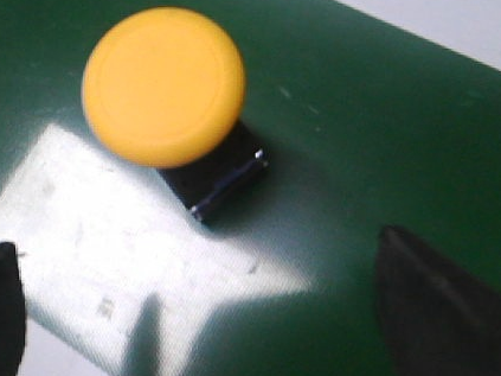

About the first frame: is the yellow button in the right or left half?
left

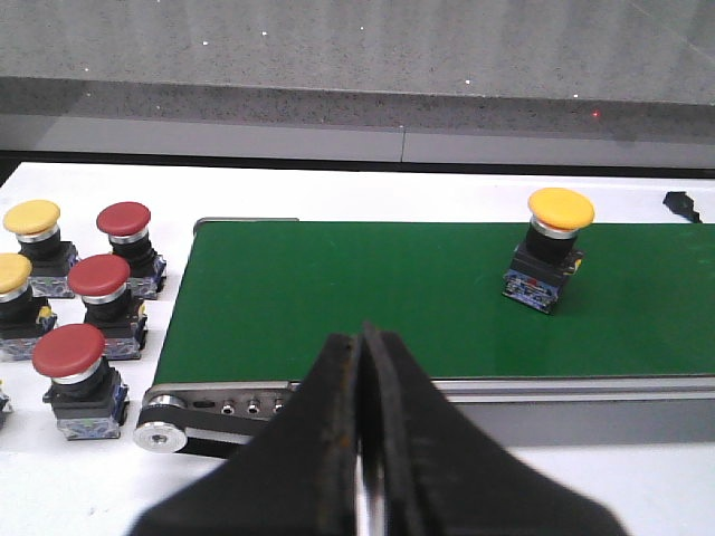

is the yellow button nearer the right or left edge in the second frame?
right

